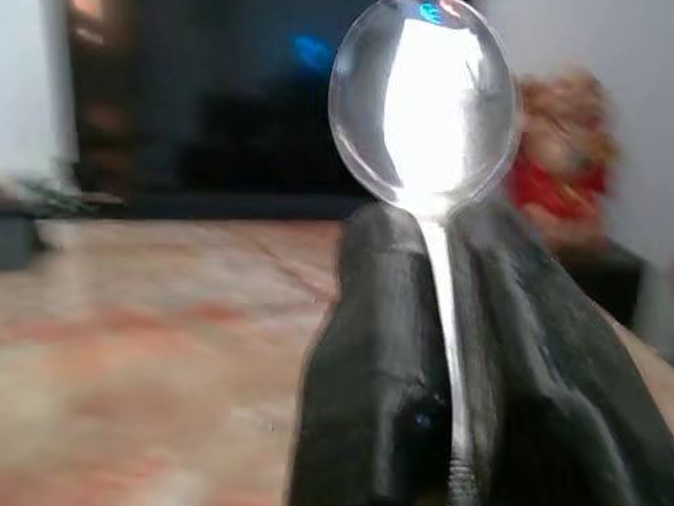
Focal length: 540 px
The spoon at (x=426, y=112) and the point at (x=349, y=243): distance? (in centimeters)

About 4.1 cm apart.

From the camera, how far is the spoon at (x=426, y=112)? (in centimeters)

Close to 11.0 cm.

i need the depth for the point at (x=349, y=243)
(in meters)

About 0.085 m.

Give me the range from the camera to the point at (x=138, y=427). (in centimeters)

The depth is 38.5 cm.

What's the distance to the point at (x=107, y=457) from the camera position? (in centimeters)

Somewhere near 35.6 cm.

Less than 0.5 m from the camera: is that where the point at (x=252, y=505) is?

yes

